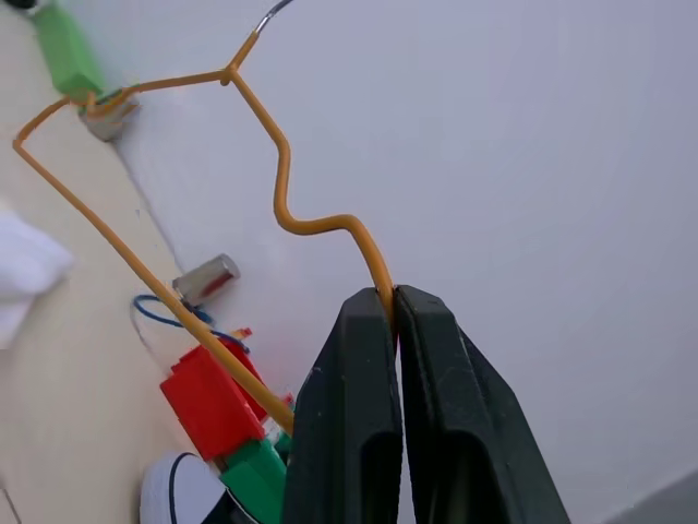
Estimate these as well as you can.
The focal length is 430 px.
Q1. Report the depth value at pixel x=148, y=379. Measure in centimetres.
A1. Roughly 45.2 cm.

Q2. the camera and pixel x=17, y=439 more than 60 cm apart? Reply YES or NO.
A2. NO.

Q3. Distance of pixel x=170, y=394 from camera < 19 cm? Reply YES or NO.
A3. NO.

Q4. Which object lies further away from the lens, pixel x=41, y=328 or pixel x=301, y=401?
A4. Pixel x=41, y=328.

